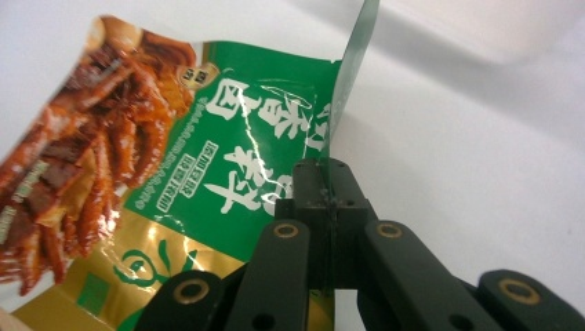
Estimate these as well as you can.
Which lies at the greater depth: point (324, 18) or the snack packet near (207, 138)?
point (324, 18)
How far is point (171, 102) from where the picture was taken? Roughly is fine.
16 centimetres
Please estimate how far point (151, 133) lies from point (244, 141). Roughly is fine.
5 centimetres
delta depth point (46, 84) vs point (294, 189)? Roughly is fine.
10 centimetres
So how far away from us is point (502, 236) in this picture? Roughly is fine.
13 centimetres
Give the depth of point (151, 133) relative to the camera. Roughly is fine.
15 centimetres
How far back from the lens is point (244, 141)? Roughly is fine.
15 centimetres
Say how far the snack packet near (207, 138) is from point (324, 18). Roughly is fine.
12 centimetres
